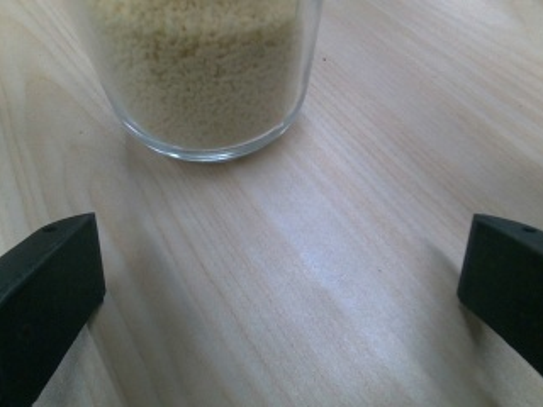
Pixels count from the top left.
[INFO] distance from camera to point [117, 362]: 82 mm
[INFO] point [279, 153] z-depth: 113 mm
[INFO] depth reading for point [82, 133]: 110 mm
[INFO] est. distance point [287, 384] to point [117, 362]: 39 mm
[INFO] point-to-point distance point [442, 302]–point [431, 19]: 112 mm
